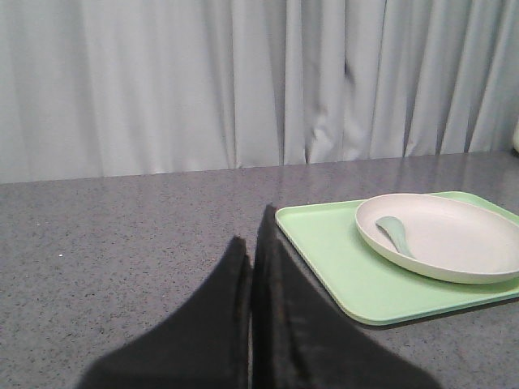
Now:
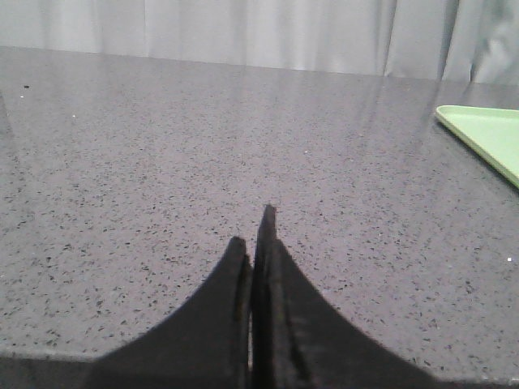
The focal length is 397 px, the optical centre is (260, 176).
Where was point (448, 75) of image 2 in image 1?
[288, 161]
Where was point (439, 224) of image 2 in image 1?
hidden
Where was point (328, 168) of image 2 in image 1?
hidden
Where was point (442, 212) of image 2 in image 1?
hidden
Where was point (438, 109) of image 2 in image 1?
[276, 213]
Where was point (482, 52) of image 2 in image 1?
[310, 139]
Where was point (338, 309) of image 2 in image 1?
out of view
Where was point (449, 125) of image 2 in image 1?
[284, 232]
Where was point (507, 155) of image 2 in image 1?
[327, 258]
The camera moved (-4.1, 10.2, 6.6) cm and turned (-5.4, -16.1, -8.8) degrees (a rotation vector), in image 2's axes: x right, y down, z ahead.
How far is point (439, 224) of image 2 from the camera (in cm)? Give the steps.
Match in image 1: hidden, so can't triangulate
Depth by eye ≈ 28.9 cm
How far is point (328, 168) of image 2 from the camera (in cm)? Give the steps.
Match in image 1: hidden, so can't triangulate
Depth by eye ≈ 35.9 cm
